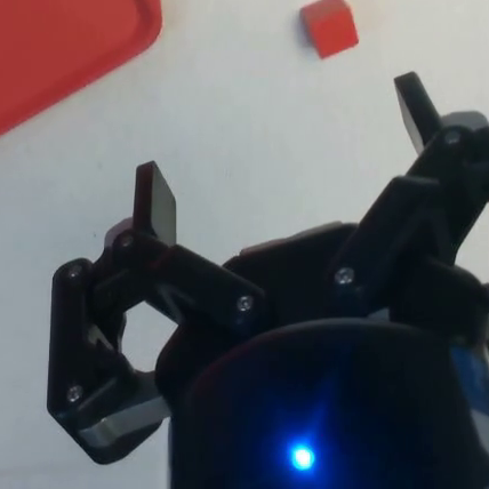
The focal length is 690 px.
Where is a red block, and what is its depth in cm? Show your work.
Location: (330, 27)
Endpoints: (320, 0), (340, 50)
Apparent size = √((340 - 320)² + (50 - 0)²) = 54 px
Real size ≈ 3.7 cm
Depth = focal length · real size / apparent size = 690 · 3.7 / 54 = 47.3 cm
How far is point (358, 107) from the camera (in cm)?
54.4
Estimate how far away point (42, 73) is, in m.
0.507
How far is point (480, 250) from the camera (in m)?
0.643
